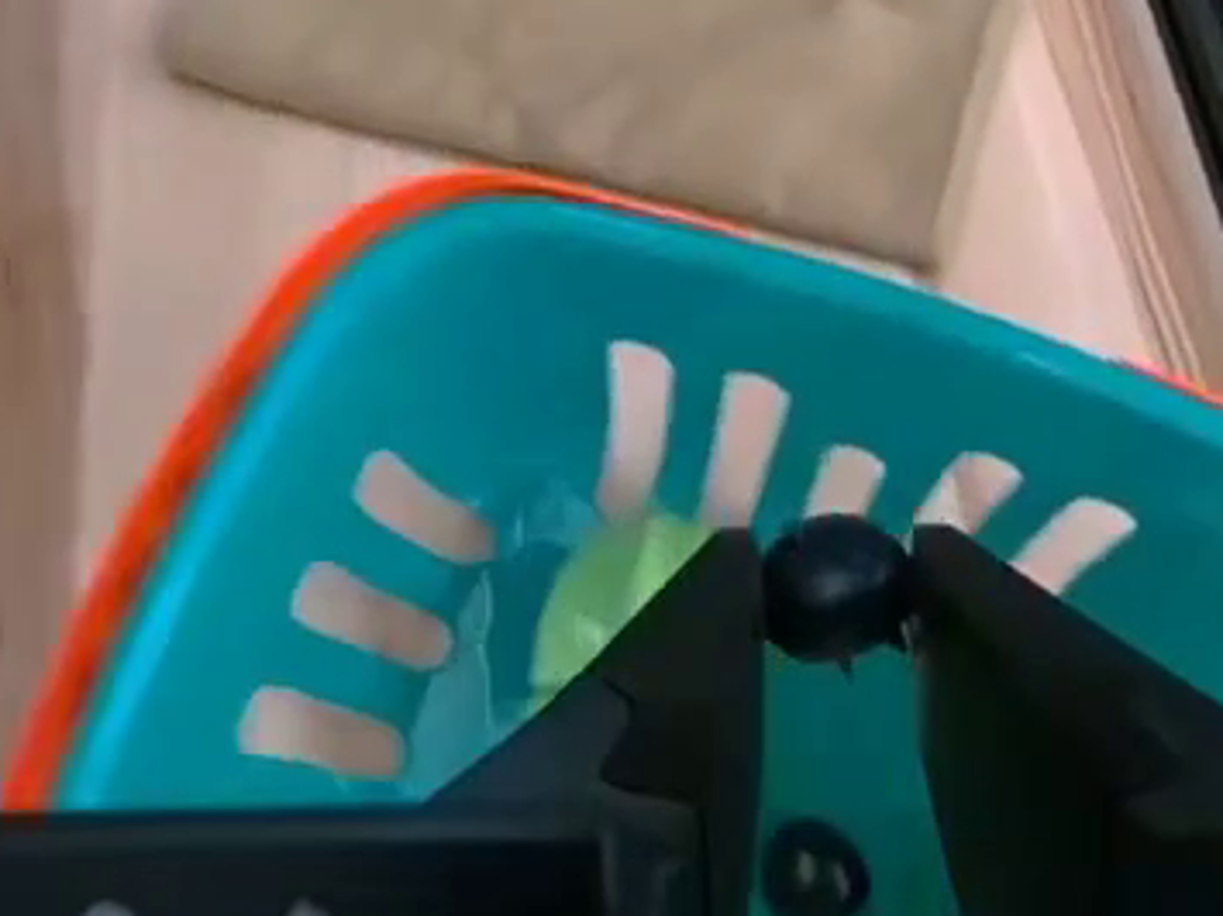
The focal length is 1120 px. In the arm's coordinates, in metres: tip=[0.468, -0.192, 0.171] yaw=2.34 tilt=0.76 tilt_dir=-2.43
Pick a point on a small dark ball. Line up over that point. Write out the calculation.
Small dark ball: at (838, 566)
Where the gripper would land: (850, 574)
Gap right in the image ≈ -0.002 m
Gap up in the image ≈ -0.001 m
Image right, in the arm's axes = (cos(yaw), sin(yaw)) = (cos(2.34), sin(2.34)) = (-0.696, 0.718)
Image up, in the arm's axes = (-sin(yaw), cos(yaw)) = (-0.718, -0.696)
Move = gap right × image right + gap up × image up = -0.002 × (-0.696, 0.718) + (-0.001) × (-0.718, -0.696) = (0.002, -0.001) m
Goal = tip + move = (0.468, -0.192) + (0.002, -0.001) = (0.470, -0.193) m
Length of the move = √(0.002² + (-0.001)²) = 0.002 m
Lined up to begin with (within 0.02 m)? 0.002 < 0.02, so yes
